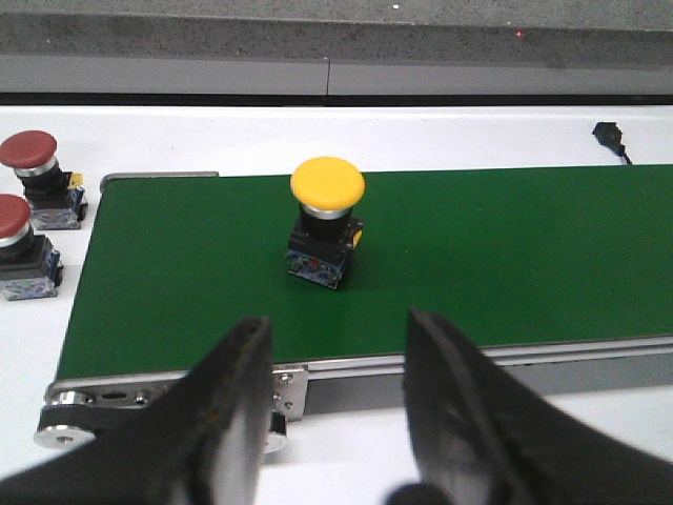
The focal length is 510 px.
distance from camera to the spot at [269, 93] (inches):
21.3
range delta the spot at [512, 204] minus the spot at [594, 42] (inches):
-5.9
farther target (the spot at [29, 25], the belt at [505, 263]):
spot at [29, 25]
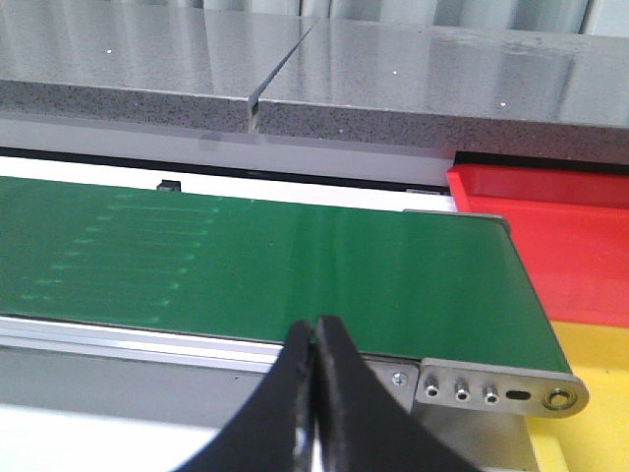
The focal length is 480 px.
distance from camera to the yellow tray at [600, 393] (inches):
12.3
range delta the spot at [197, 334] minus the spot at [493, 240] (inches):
-3.5
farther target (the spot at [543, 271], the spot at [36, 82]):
spot at [36, 82]
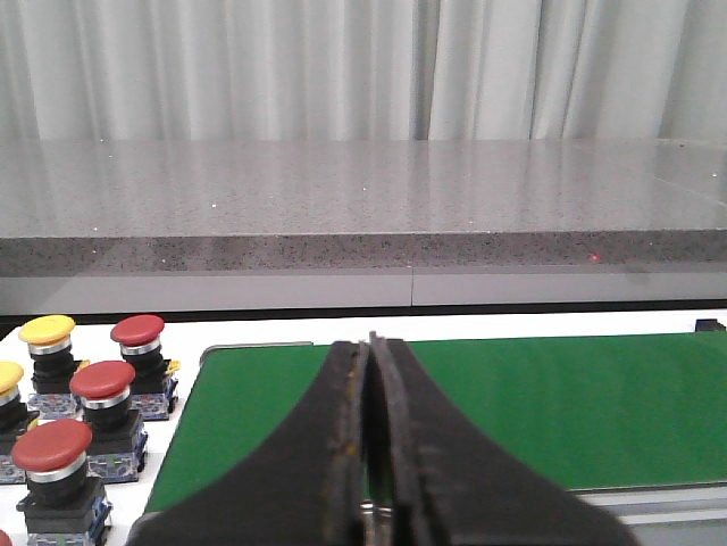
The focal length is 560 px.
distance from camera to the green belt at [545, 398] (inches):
13.6
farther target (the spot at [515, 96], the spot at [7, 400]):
spot at [515, 96]
